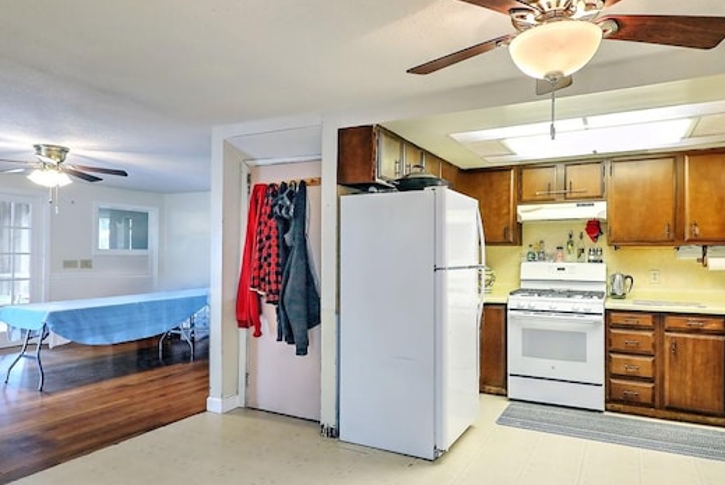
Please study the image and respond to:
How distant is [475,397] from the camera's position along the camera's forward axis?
332 cm

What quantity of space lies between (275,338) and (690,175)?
3.61 meters

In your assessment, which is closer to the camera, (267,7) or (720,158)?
(267,7)

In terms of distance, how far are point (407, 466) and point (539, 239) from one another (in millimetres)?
2649

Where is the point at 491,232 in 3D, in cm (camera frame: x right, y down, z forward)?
(124, -9, 445)

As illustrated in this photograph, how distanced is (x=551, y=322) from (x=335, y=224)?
196cm

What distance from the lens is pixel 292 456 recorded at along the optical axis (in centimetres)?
296

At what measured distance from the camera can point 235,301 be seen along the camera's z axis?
3.96m

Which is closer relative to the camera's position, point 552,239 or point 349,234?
point 349,234

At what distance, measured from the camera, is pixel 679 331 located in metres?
3.39

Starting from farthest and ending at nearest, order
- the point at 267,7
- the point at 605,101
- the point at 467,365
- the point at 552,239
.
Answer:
the point at 552,239 > the point at 467,365 > the point at 605,101 > the point at 267,7

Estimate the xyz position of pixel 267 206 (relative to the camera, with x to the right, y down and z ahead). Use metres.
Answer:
(-0.77, -0.29, 3.84)

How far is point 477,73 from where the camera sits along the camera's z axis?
260 centimetres

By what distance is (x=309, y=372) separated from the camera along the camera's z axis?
3.66 metres

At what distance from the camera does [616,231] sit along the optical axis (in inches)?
154

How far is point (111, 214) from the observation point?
24.1 ft

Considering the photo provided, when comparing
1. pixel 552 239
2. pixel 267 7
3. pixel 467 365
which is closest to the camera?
pixel 267 7

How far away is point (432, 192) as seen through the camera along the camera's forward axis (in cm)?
285

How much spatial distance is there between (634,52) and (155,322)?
5146mm

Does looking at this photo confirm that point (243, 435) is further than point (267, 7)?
Yes

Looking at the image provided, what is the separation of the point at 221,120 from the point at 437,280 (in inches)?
84.5

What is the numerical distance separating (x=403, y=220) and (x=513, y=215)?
184 cm

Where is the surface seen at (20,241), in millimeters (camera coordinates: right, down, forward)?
(-4505, -14, 6325)
